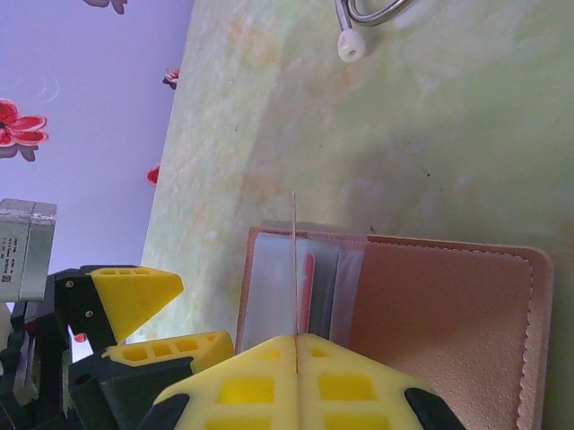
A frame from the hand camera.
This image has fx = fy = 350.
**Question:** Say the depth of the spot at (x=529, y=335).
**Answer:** 8.6 cm

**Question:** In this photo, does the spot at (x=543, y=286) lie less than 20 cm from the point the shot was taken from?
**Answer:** yes

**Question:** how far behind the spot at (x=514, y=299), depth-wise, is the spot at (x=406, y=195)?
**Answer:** 3.7 cm

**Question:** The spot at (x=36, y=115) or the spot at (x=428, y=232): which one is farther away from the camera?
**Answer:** the spot at (x=36, y=115)

